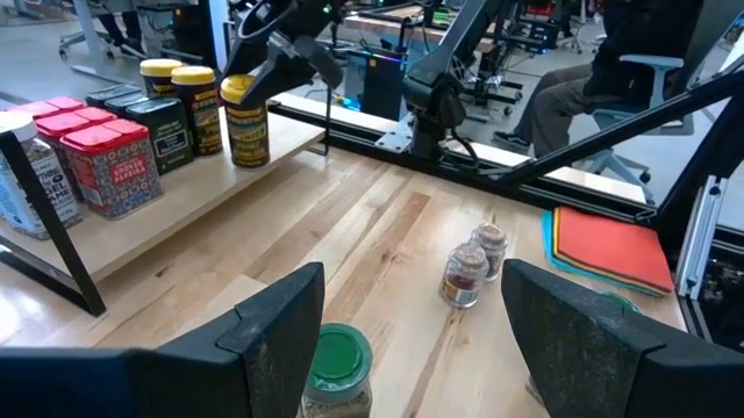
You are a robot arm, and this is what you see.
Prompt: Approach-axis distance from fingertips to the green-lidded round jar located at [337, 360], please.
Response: 72 mm

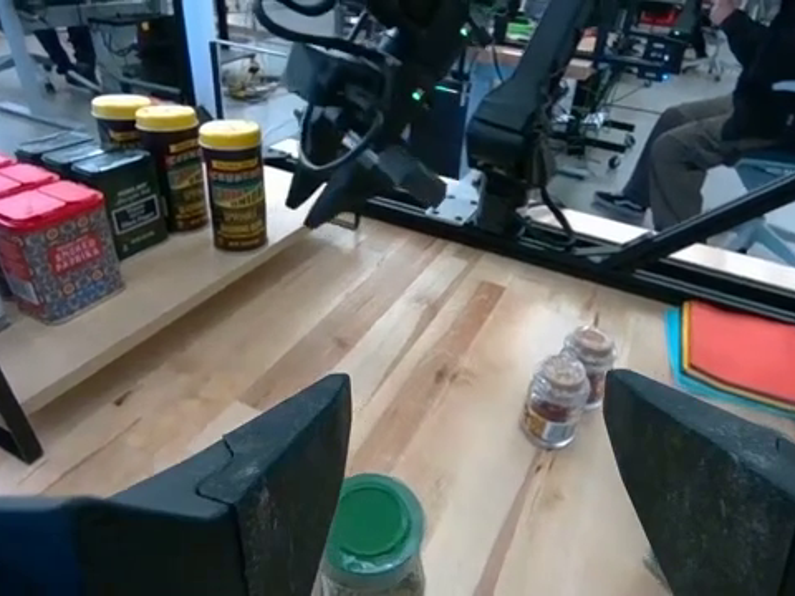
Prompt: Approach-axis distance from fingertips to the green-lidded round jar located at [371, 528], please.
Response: 68 mm

